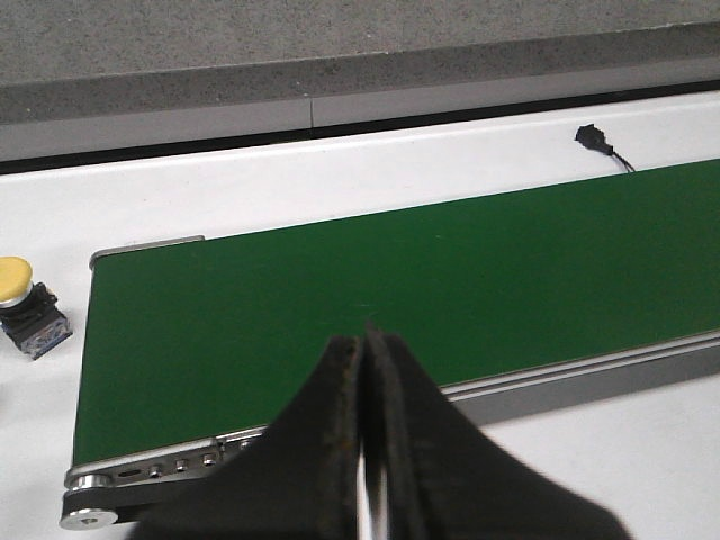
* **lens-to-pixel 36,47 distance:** 51.7 centimetres
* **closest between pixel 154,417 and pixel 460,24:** Pixel 154,417
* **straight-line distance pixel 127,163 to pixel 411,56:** 30.1 centimetres
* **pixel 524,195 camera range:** 43.5 centimetres
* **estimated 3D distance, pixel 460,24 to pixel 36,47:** 40.6 centimetres
